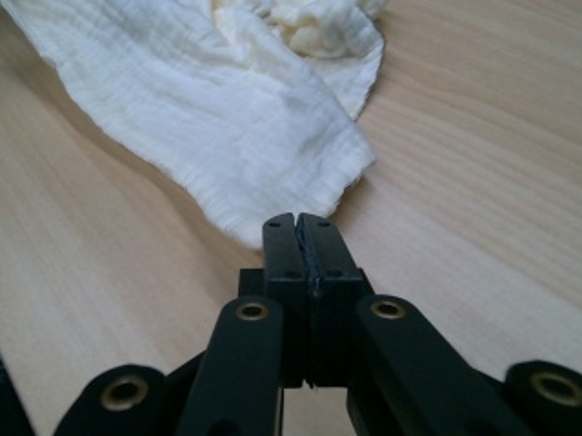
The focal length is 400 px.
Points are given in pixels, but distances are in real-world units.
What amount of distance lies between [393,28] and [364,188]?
12.5 cm

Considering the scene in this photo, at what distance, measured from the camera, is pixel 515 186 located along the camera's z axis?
0.594 ft

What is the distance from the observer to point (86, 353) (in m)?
0.154

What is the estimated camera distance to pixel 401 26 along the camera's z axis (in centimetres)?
25.0

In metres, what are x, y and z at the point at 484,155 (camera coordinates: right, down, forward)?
(0.090, -0.030, 0.192)

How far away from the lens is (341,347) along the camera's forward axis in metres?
0.076

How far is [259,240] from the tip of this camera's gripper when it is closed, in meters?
0.045

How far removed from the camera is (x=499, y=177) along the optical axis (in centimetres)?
18.5

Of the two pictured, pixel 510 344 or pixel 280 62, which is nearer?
pixel 510 344

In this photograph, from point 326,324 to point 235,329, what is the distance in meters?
0.019

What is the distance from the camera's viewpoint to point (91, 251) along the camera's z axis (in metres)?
0.180

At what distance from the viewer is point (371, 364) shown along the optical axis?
0.209ft

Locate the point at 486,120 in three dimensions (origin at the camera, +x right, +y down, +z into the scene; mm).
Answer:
(97, -48, 203)

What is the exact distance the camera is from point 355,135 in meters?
0.187

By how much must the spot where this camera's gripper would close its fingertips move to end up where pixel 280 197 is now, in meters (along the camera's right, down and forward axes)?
(-0.005, -0.015, 0.056)

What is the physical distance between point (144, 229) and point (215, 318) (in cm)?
5.9

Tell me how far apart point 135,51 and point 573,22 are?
25.6 cm

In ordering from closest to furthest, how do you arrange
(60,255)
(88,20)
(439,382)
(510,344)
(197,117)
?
(439,382) → (510,344) → (60,255) → (197,117) → (88,20)

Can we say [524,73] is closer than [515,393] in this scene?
No

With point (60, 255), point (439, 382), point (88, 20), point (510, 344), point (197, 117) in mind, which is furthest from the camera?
point (88, 20)

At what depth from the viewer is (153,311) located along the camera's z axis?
16.2cm

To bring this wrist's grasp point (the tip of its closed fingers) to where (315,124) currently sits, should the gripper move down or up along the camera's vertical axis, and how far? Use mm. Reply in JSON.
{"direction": "up", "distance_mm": 51}

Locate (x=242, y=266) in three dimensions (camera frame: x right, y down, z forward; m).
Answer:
(-0.021, 0.021, 0.170)

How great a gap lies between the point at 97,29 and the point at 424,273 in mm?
233

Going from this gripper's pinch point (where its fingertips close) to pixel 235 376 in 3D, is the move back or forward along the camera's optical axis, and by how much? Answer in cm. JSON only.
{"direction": "back", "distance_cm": 5.8}

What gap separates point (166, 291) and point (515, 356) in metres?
0.135

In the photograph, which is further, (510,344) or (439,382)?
(510,344)
